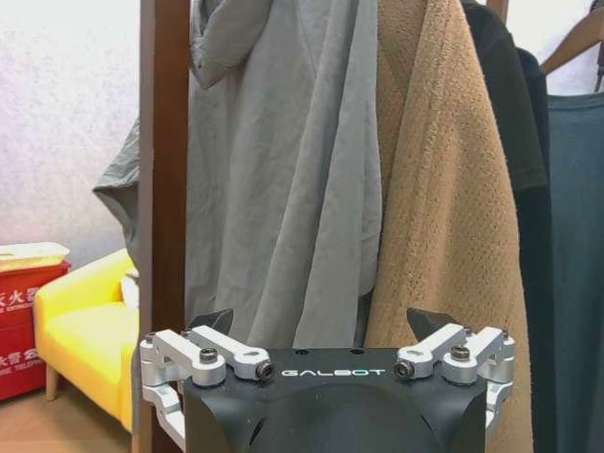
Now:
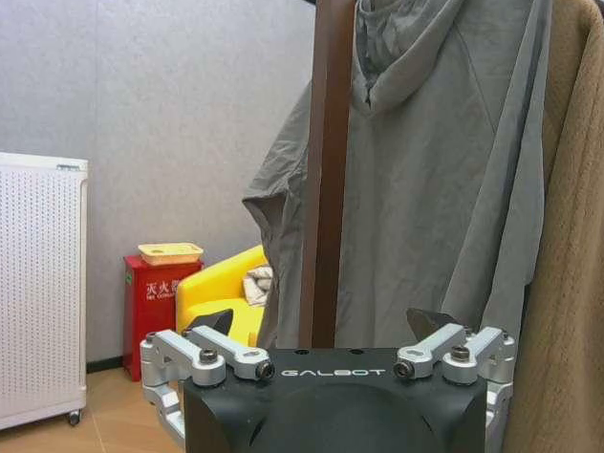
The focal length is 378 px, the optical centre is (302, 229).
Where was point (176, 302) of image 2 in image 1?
[34, 314]
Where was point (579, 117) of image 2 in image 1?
[418, 82]
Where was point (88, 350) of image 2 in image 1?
out of view
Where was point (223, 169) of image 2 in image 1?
[92, 156]
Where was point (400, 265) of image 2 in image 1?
[233, 269]
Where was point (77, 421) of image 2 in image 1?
out of view
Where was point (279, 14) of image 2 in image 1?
out of view
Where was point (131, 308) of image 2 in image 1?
out of view
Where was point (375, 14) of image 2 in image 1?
out of view
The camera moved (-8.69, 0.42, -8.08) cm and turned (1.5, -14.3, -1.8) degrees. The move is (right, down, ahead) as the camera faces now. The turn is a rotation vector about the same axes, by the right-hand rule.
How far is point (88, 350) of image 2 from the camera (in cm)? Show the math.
Match in image 1: out of view, so can't triangulate
Depth by eye ≈ 179.6 cm
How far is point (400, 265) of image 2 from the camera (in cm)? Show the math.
Match in image 1: (233, 269)
Lens distortion: small
With the camera's turn undone = (233, 269) rotated by (-1.5, 14.3, 1.8) degrees = (327, 278)
Disparity in x = 327 − 400 = -73 px
Pixels from centre = 327 − 302 = 25 px
Depth = (focal length × move right − pixels from centre × move ahead) / disparity = (378 × (-8.69) − 25 × (-8.08)) / (-73) = (-3284.82 − (-202)) / (-73) = -3082.82 / (-73) = 42.2 cm
